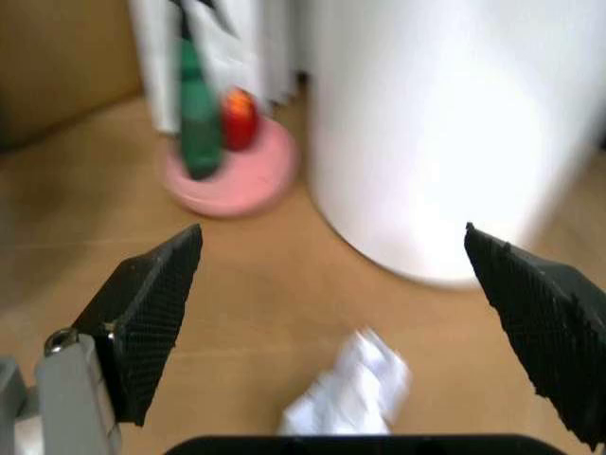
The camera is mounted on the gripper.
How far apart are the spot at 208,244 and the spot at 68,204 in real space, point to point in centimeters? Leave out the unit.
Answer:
23.1
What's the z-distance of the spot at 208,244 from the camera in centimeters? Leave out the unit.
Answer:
42.0
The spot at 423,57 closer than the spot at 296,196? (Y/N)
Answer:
Y
